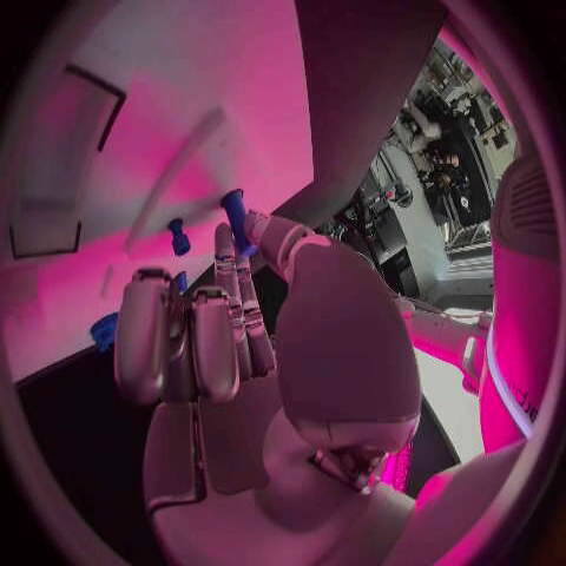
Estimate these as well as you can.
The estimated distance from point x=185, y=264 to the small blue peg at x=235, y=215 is 4.1 inches.
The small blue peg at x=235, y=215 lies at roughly 4.6 inches from the camera.
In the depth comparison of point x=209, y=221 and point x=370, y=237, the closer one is point x=209, y=221.
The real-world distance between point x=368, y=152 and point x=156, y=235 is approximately 12.1 inches.
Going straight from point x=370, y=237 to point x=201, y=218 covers 24.5 inches.
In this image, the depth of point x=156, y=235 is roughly 3.8 inches.
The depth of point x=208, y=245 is 7.0 inches.
